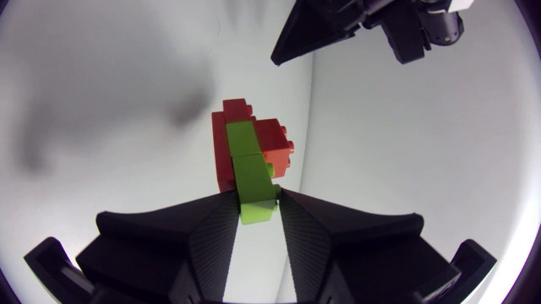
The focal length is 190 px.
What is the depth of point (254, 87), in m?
0.275
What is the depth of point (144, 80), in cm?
11.4
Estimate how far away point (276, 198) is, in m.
0.107
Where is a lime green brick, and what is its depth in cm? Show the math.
Pixel: (243, 143)
Edge pixels: (227, 140), (256, 136)
Size in the image = √((256 − 227)² + (140 − 136)²) = 29 px
Real size ≈ 2.0 cm
Depth = focal length × real size ÷ size in the image = 190 × 2.0 ÷ 29 = 13.1 cm
